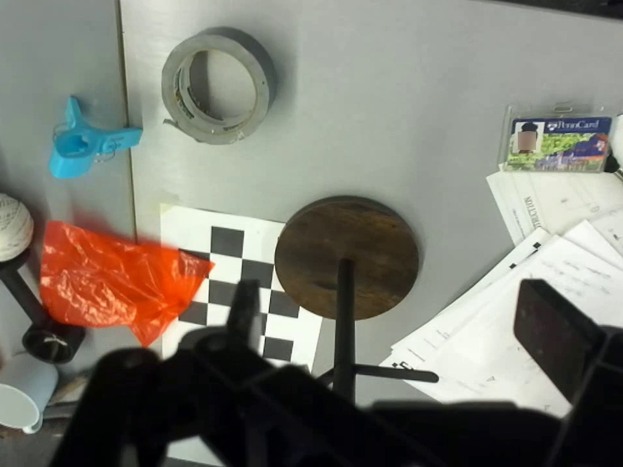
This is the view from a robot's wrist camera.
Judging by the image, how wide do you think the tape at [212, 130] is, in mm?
around 106 mm
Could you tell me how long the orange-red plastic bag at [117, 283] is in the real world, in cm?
around 18.4 cm
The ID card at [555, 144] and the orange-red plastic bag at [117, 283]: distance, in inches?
around 20.3 in
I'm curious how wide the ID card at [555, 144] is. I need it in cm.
around 5.2 cm
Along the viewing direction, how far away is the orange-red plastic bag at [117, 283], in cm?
around 59.5 cm
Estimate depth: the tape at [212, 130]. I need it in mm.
around 463 mm
